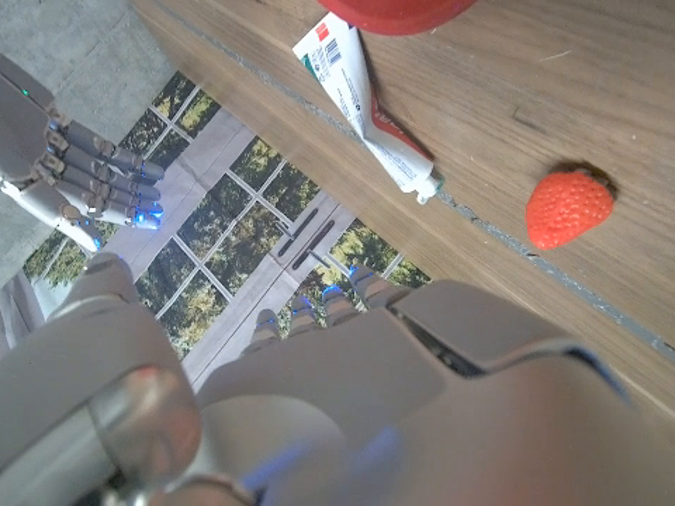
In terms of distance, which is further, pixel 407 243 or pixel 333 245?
pixel 333 245

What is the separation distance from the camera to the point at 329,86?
0.286m

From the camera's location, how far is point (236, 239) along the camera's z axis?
685mm

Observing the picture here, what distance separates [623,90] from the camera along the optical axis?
0.181m

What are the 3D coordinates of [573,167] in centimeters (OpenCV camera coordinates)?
(14.8, -5.0, 23.2)

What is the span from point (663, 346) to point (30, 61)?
109.6 cm

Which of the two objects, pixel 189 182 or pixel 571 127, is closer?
pixel 571 127

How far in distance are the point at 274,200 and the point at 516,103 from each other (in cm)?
54.1

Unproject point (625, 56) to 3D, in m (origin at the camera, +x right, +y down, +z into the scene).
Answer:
(0.128, -0.082, 0.170)

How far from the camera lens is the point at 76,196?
0.782 feet

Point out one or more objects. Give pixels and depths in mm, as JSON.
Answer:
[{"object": "red strawberry", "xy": [571, 205], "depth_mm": 218}]

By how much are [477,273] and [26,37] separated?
0.968 metres

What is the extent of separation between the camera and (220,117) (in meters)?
0.800

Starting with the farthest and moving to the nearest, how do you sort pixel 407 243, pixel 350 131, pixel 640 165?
pixel 407 243
pixel 350 131
pixel 640 165

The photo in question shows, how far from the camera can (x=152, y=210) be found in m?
0.291

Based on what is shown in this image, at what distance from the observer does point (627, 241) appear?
0.815ft

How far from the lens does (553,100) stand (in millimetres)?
207

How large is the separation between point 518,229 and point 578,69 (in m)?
0.157
